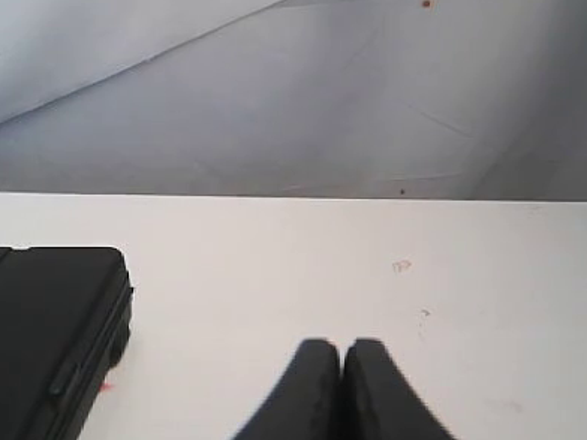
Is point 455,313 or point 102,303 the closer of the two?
point 102,303

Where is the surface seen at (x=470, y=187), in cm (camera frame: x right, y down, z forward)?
(24.7, -4.5, 101.8)

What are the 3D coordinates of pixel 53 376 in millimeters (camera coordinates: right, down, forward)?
(-120, 79, 379)

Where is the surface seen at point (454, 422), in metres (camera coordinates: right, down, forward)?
(0.092, 0.116, 0.418)

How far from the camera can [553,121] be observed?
967mm

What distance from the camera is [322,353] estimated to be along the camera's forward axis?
0.110 meters

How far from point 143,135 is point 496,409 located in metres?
0.691

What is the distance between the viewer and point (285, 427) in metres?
0.087

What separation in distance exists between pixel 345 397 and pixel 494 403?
0.362 meters

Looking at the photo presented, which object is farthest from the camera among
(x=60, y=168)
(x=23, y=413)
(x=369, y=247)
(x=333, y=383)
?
(x=60, y=168)

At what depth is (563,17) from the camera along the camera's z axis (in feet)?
2.967

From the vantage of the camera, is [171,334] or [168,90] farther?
[168,90]

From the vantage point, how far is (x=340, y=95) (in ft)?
3.169

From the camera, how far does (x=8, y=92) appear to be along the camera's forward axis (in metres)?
0.968

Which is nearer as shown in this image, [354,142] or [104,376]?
[104,376]

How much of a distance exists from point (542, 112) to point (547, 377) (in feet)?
1.931

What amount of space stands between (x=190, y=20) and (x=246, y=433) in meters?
0.884

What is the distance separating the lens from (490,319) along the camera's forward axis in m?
0.513

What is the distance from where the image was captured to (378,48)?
937 millimetres

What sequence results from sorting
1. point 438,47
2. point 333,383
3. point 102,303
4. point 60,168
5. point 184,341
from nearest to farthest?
point 333,383, point 102,303, point 184,341, point 438,47, point 60,168

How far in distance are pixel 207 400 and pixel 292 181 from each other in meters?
0.608

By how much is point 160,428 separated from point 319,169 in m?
0.634

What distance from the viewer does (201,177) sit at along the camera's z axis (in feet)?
3.364
